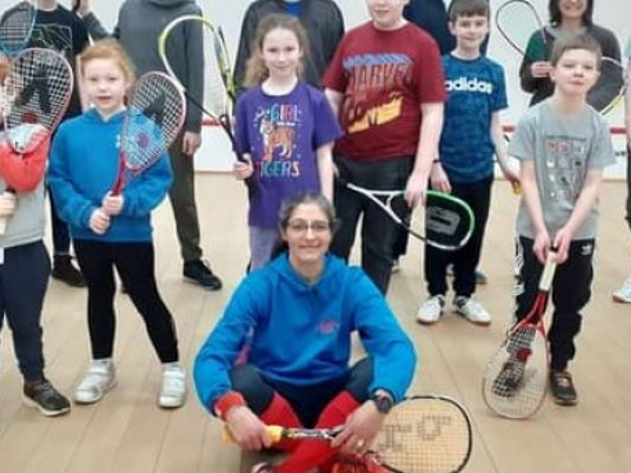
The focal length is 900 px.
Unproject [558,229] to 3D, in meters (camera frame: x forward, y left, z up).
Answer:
(2.32, -0.62, 0.02)

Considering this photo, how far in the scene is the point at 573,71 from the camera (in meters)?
2.21

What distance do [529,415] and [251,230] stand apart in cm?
85

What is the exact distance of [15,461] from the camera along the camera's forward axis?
205 centimetres

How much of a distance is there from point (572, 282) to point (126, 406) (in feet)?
3.93

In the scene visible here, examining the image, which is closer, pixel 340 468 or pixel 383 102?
pixel 340 468

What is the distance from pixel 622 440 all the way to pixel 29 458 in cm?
140

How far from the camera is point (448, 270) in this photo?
11.1 ft

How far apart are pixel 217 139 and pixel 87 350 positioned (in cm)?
295

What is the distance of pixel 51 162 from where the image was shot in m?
2.19

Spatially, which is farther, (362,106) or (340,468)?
(362,106)

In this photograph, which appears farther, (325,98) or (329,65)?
(329,65)

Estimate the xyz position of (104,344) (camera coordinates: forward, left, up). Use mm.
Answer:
(2409, 563, -286)

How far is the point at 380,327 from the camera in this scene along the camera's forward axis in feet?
6.27

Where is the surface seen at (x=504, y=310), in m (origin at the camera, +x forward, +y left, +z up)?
(3.16, -0.66, -0.26)

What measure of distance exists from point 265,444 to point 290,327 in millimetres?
264

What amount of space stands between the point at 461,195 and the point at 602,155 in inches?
26.4

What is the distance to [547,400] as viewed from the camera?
2.44 metres

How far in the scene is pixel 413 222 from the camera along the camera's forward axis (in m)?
4.37

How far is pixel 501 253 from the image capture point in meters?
3.91

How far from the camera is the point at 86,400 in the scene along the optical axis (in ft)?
7.71
